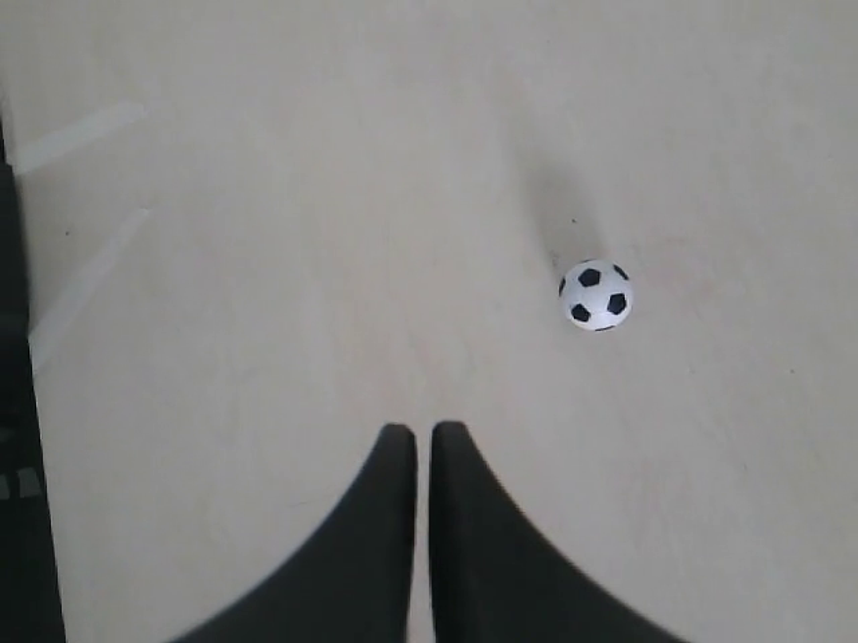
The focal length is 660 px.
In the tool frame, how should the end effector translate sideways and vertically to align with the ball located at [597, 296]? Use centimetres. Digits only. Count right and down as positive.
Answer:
[8.3, 3.8]
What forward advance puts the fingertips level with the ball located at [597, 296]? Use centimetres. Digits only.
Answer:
18.8
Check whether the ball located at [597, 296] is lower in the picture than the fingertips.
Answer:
no
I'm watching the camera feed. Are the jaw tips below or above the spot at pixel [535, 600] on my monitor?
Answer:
above
